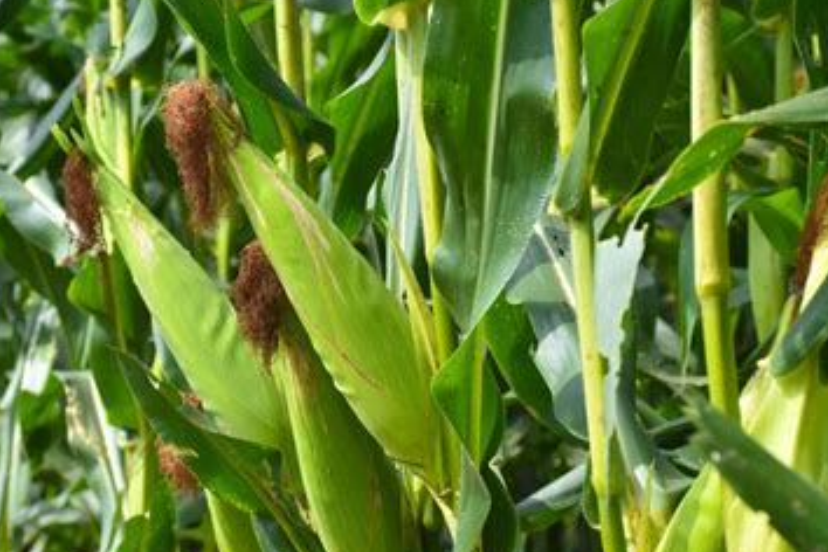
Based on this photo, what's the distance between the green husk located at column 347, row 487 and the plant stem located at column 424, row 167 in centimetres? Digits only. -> 22
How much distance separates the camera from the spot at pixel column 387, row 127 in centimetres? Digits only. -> 201
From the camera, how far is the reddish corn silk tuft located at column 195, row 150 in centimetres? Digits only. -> 177
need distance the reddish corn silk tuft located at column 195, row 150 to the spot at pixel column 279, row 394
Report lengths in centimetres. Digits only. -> 19
